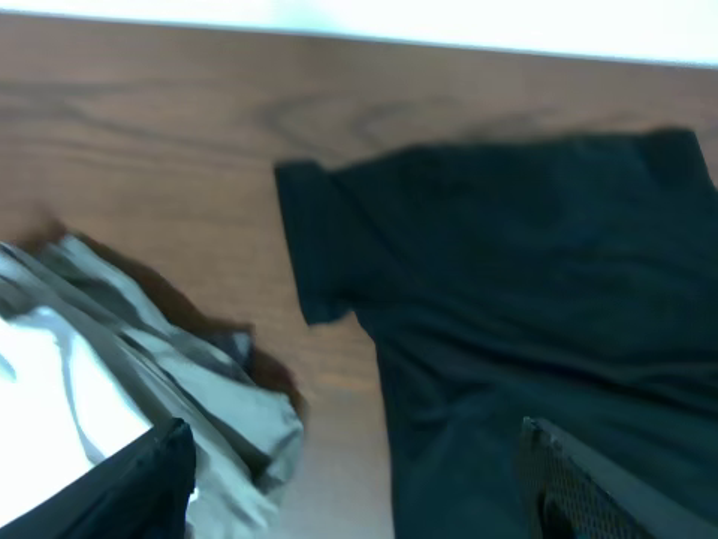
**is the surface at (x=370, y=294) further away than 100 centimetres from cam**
Nope.

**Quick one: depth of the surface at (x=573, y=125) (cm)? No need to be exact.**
Depth: 48 centimetres.

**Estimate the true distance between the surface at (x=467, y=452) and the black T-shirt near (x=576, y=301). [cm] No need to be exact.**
About 16 centimetres apart.

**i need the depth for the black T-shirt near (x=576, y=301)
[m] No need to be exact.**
Looks like 0.43 metres.

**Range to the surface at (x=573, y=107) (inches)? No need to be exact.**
Its depth is about 19 inches.

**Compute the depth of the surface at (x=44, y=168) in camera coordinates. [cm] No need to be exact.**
Roughly 43 centimetres.

